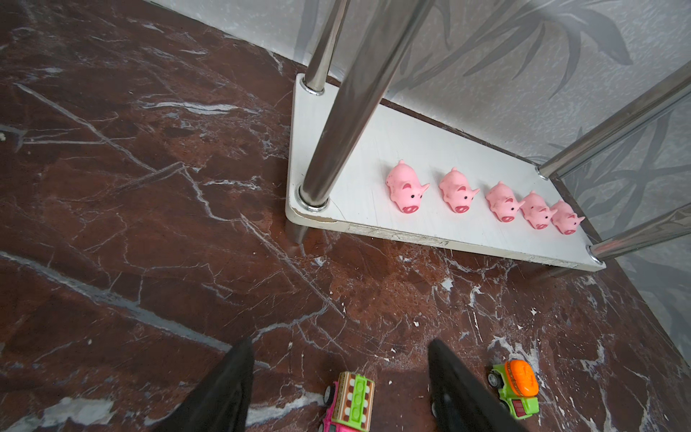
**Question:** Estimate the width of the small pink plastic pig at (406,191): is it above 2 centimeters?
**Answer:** yes

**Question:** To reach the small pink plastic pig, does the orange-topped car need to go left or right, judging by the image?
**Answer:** left

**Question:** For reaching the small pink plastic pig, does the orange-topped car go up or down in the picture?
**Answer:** up

